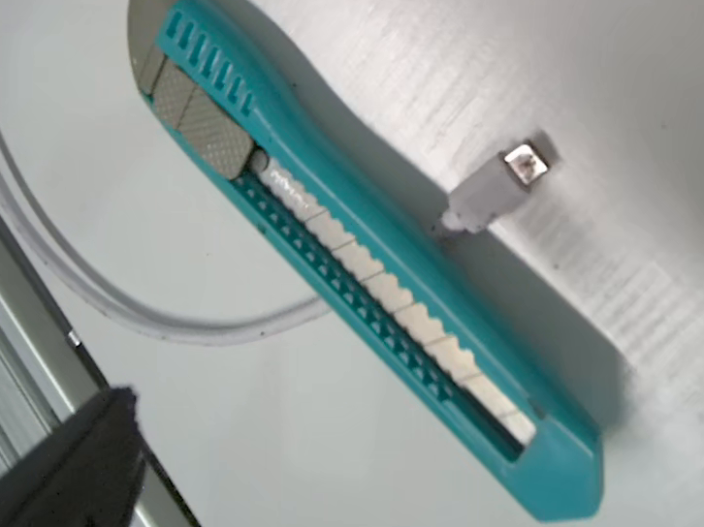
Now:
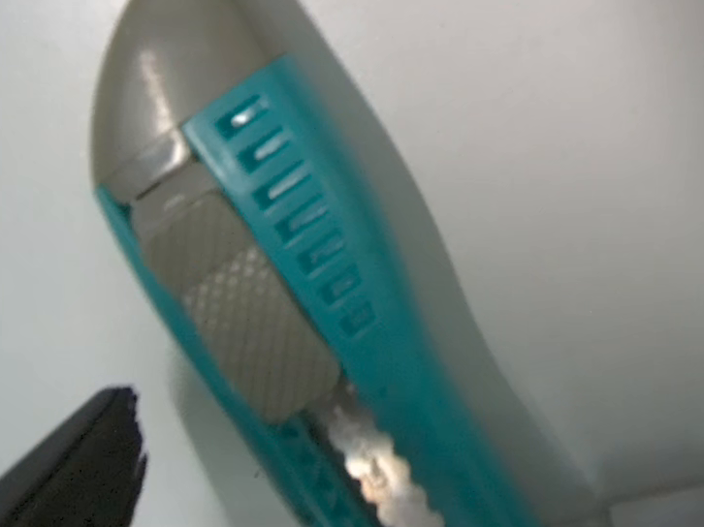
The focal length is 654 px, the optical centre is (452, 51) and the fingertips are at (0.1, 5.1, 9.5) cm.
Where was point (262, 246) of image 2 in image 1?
[199, 86]
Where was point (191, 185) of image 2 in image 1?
[169, 70]
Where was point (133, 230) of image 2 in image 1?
[155, 104]
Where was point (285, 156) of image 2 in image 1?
[197, 36]
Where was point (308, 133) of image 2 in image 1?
[207, 20]
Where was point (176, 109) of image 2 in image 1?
[152, 36]
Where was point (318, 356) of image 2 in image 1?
[241, 137]
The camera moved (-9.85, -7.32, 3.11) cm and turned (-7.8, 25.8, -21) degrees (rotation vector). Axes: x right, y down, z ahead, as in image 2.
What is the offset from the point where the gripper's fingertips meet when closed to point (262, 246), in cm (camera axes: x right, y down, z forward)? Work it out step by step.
In image 1: (199, 86)
Lens distortion: small
Without the rotation = (199, 86) rotated by (7.8, -25.8, 21) degrees = (-222, -203)
Disparity in x = -222 - 262 = -484 px
Pixels from centre = -222 - 452 = -674 px
Depth = (focal length * move right - pixels from centre * move ahead) / disparity = (654 * (-9.85) - (-674) * 3.11) / (-484) = (-6441.9 - (-2096.14)) / (-484) = -4345.76 / (-484) = 9.0 cm
Right of the camera: about -2.6 cm
Down from the camera: about 2.5 cm
From the fingertips = (right, down, depth) - fingertips = (-2.6, 2.5, 9.0) - (0.1, 5.1, 9.5) = (-2.7, -2.6, -0.5) cm
Between the fingers? no
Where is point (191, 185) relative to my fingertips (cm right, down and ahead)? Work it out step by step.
In image 1: (169, 70)
Lens distortion: small
Without the rotation = (169, 70) rotated by (7.8, -25.8, 21) degrees = (-270, -246)
Disparity in x = -270 - 191 = -461 px
Pixels from centre = -270 - 452 = -722 px
Depth = (focal length * move right - pixels from centre * move ahead) / disparity = (654 * (-9.85) - (-722) * 3.11) / (-461) = (-6441.9 - (-2245.42)) / (-461) = -4196.48 / (-461) = 9.1 cm
Right of the camera: about -3.6 cm
Down from the camera: about 1.7 cm
From the fingertips = (right, down, depth) - fingertips = (-3.6, 1.7, 9.1) - (0.1, 5.1, 9.5) = (-3.7, -3.4, -0.4) cm
Between the fingers? no
